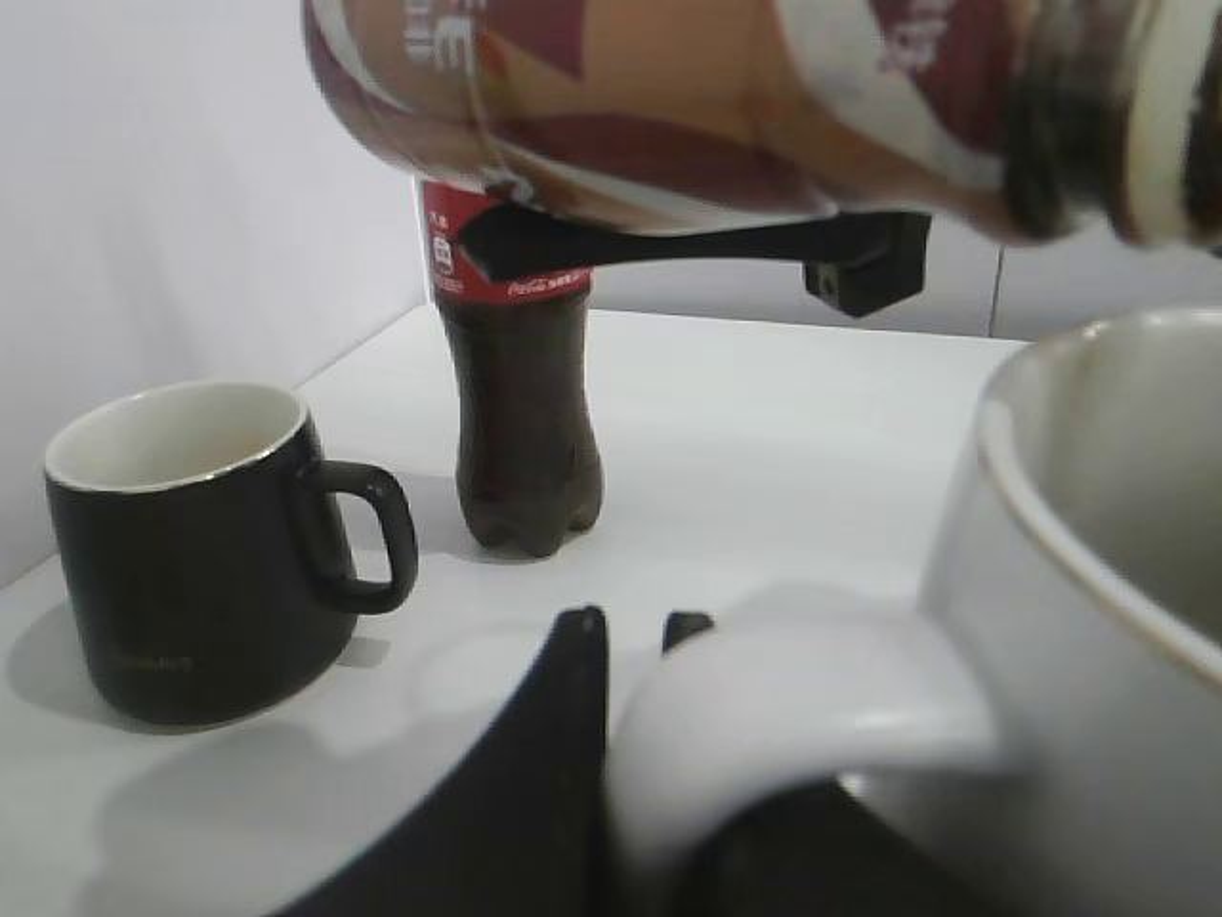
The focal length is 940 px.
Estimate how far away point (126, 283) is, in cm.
42.7
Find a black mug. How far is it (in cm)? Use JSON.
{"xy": [182, 554], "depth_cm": 28.3}
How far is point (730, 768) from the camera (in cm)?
6.8
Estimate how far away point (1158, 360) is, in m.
0.100
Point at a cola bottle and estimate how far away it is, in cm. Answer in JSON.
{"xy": [518, 383], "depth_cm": 35.6}
